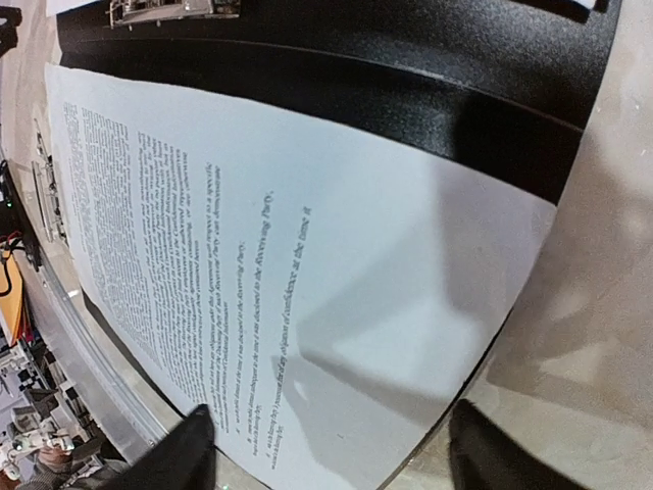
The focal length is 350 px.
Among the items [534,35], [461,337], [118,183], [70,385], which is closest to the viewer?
[534,35]

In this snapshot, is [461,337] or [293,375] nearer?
[461,337]

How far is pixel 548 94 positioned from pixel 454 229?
0.134 feet

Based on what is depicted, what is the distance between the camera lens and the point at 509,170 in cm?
7.8

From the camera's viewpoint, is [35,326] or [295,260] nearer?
[295,260]

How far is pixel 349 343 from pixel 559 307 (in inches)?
2.56

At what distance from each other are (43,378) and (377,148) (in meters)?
3.829

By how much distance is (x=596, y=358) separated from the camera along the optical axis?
0.265ft

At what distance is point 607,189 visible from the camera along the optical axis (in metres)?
0.068

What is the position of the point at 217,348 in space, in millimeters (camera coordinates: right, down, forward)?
(-51, 49, 152)

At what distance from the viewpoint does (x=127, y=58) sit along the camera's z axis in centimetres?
13.7

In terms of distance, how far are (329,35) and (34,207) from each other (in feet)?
1.468

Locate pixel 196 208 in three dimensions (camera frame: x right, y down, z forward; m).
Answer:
(-0.050, -0.013, 0.125)

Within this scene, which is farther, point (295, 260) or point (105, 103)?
point (105, 103)

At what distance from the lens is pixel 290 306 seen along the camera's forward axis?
0.374 ft

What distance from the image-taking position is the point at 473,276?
8.0 centimetres

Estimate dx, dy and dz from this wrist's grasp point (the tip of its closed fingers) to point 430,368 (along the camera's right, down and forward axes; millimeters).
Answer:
(28, -17, 0)

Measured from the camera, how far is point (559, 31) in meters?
0.060

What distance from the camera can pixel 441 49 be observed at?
0.074m

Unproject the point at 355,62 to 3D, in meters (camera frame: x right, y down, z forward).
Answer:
(0.008, -0.050, 0.087)

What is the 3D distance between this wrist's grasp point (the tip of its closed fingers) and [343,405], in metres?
0.026

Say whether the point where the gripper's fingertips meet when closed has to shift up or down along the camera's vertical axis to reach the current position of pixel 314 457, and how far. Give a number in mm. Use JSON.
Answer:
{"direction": "down", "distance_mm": 49}

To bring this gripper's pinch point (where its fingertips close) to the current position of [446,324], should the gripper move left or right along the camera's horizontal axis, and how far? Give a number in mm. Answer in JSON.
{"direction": "right", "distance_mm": 30}

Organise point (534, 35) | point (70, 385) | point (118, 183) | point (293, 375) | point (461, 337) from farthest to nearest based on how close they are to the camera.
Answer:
point (70, 385)
point (118, 183)
point (293, 375)
point (461, 337)
point (534, 35)

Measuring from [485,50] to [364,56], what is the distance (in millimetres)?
32

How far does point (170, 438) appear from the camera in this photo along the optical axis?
0.231ft

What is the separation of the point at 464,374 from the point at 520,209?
0.048 m
